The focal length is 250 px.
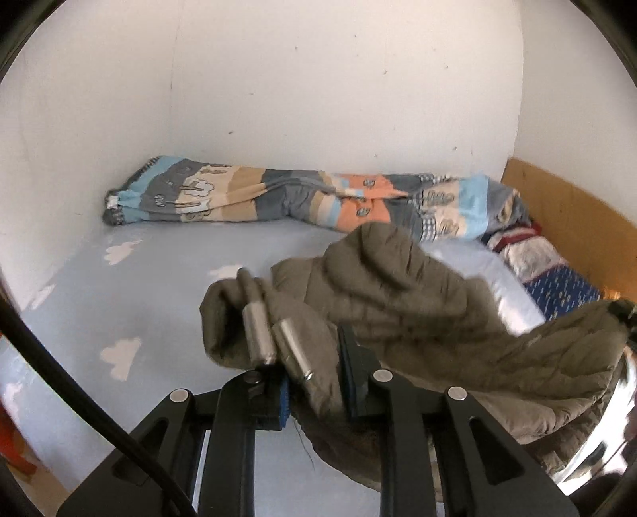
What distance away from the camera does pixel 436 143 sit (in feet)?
3.469

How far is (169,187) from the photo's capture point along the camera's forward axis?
28.56 inches

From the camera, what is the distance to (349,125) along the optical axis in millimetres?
1034

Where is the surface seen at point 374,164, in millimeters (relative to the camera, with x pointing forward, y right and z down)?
(1139, 294, -515)

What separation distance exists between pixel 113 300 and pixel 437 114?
1.481 metres

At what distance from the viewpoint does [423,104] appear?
0.946 meters

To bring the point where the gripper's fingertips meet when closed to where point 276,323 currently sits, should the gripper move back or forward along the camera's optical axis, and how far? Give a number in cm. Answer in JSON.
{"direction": "back", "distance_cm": 4.4}

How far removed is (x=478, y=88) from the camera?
84.1cm

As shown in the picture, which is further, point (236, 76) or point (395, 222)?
point (236, 76)

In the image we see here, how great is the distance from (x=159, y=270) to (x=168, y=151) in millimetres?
930

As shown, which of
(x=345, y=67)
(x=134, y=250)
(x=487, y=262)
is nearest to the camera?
(x=134, y=250)

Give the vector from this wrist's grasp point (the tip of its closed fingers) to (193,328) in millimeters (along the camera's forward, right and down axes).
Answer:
(258, -217, 75)

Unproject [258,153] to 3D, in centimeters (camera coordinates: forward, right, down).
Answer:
(110.3, -28.1, -55.9)

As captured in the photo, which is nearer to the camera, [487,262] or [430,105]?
[487,262]

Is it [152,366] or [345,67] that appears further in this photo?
[345,67]

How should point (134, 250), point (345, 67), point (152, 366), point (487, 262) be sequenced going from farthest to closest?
point (345, 67) → point (487, 262) → point (134, 250) → point (152, 366)

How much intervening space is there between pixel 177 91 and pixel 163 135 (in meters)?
0.251

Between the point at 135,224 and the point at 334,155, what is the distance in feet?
3.074

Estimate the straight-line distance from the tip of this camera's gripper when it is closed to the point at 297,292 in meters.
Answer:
0.273

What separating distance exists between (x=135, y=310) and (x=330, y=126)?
3.566 feet

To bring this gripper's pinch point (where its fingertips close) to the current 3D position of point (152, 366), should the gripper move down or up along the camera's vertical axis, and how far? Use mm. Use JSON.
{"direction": "down", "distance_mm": 125}

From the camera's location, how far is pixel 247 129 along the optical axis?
1037mm

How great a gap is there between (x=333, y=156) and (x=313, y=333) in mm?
1178

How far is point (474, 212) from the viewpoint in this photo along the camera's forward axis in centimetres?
75.2

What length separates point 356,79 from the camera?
0.900 metres

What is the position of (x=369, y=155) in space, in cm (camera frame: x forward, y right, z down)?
(111.5, 26.6, -55.3)

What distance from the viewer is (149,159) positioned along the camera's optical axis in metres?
0.909
